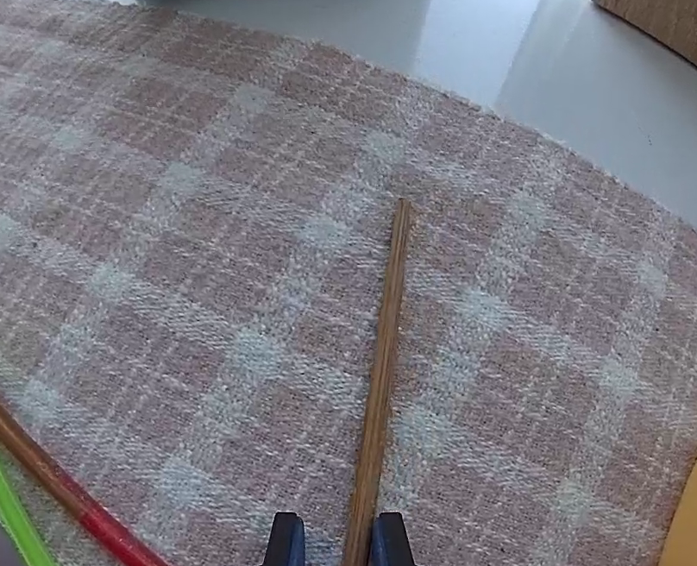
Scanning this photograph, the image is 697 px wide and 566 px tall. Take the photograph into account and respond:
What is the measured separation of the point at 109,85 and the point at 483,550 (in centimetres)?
19.3

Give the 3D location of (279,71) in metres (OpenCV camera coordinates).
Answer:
(-0.023, -0.075, 0.174)

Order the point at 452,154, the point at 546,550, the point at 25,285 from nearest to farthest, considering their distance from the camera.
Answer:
the point at 546,550, the point at 25,285, the point at 452,154

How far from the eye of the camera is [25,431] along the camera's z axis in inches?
4.56

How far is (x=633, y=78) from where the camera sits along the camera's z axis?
197 mm

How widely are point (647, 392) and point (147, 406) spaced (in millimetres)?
142

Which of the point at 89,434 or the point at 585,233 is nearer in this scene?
the point at 89,434

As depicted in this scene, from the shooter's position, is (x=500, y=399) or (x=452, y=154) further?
(x=452, y=154)

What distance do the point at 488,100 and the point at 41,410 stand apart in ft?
0.573

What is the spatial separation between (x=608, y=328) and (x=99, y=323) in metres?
0.147

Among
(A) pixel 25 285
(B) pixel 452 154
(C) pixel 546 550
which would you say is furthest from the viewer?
(B) pixel 452 154

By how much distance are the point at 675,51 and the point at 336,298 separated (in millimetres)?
219

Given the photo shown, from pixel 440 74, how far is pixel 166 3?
11.5 centimetres

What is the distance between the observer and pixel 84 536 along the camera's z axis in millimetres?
113

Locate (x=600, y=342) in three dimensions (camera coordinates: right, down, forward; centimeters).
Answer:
(7.4, 1.5, 14.3)

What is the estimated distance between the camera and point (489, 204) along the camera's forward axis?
0.516 feet

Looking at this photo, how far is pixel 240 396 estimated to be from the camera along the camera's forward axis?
0.131m

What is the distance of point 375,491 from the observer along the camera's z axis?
12.2 cm

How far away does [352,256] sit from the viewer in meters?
0.147

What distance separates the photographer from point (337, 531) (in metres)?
0.119

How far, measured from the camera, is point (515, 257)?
0.151 m

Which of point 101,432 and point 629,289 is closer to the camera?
point 101,432

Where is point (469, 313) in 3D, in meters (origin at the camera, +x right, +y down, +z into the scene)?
(0.033, 0.008, 0.143)
